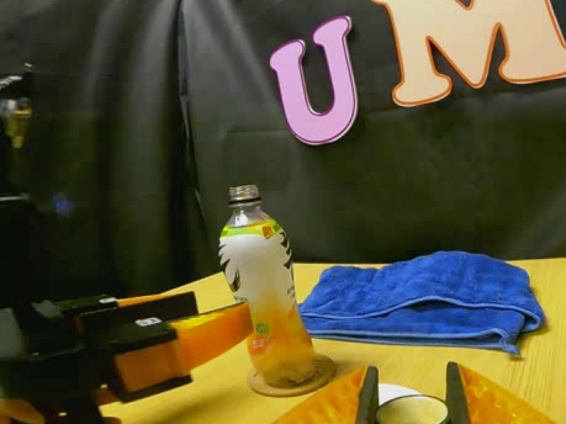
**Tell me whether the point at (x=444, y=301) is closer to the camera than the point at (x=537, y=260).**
yes

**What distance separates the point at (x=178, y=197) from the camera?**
1277 mm

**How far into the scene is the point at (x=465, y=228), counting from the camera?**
679 mm

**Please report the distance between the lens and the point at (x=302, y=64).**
877 mm

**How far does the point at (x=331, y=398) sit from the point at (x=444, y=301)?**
320 mm

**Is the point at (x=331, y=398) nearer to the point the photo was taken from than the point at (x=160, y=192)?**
yes

